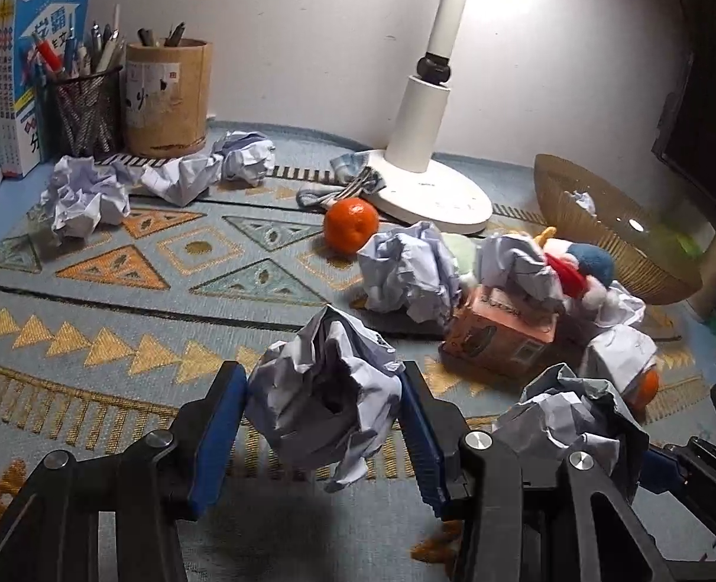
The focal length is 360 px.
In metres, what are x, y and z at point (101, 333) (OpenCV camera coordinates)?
(-0.138, 0.025, 0.161)

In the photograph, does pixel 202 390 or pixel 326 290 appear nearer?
pixel 202 390

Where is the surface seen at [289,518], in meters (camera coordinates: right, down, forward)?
(-0.025, 0.094, 0.126)

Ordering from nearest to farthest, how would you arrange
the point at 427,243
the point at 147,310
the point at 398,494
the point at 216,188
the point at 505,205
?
the point at 398,494 < the point at 147,310 < the point at 427,243 < the point at 216,188 < the point at 505,205

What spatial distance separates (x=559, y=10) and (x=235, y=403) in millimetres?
549

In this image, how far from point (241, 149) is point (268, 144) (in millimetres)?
25

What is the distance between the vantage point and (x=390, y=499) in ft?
0.47

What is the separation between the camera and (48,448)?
0.11 meters

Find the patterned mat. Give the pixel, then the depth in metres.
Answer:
(84, 307), 0.169 metres

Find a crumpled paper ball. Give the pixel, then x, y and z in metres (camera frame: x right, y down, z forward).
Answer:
[326,402], at (-0.008, 0.031, 0.097)

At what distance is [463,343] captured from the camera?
0.21 m

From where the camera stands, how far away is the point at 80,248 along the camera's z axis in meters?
0.20

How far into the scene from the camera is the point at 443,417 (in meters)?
0.09

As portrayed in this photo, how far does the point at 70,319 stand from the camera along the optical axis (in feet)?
0.53

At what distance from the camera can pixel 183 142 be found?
32.1 centimetres

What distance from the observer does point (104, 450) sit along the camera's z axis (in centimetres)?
11.9

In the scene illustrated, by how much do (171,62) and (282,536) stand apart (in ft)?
1.21

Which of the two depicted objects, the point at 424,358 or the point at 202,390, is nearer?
the point at 202,390

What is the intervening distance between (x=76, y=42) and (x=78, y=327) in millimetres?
330
